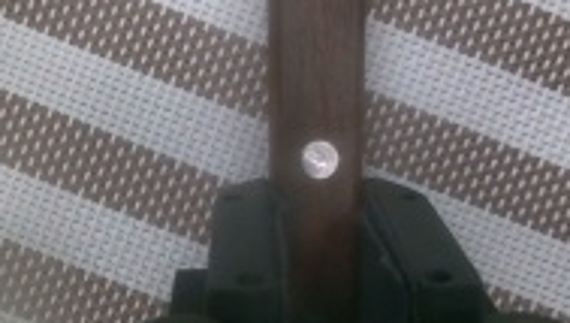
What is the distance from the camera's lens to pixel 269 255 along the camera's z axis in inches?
2.95

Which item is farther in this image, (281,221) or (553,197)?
(553,197)

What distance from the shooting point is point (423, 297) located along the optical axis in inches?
2.77

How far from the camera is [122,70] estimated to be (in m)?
0.106

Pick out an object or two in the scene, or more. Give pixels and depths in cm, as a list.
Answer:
- fork (318, 61): 8.5 cm

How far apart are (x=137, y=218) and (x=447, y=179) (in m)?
0.051

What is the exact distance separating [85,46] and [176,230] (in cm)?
3.3

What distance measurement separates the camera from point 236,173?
0.107 meters

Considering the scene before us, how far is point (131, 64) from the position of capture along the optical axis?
10.6 cm

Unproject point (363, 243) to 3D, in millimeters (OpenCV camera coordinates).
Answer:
(10, 11, 86)

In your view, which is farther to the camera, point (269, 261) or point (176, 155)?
point (176, 155)

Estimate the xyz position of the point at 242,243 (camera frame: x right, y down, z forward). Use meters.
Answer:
(-0.005, 0.010, 0.078)

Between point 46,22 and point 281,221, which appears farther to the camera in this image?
point 46,22

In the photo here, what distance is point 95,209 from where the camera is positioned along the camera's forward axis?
106mm

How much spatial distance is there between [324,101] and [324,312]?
0.092ft

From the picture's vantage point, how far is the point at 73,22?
0.106 metres

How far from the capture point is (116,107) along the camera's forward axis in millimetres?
106
